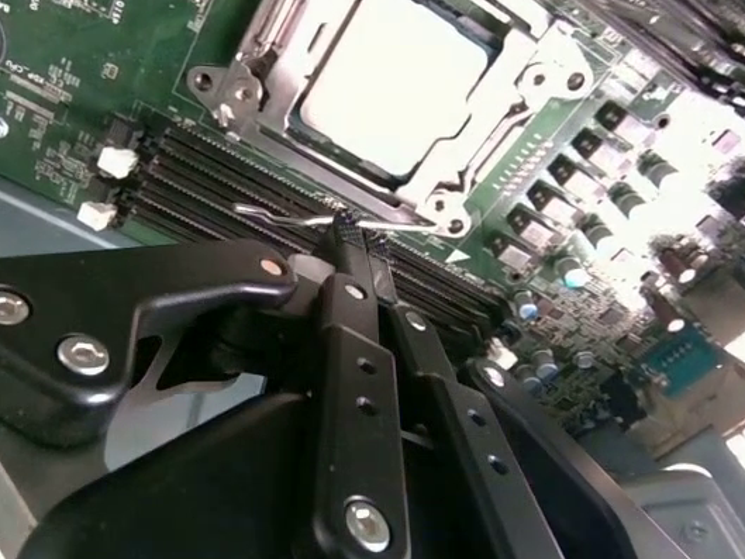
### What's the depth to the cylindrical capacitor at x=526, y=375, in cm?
22.1

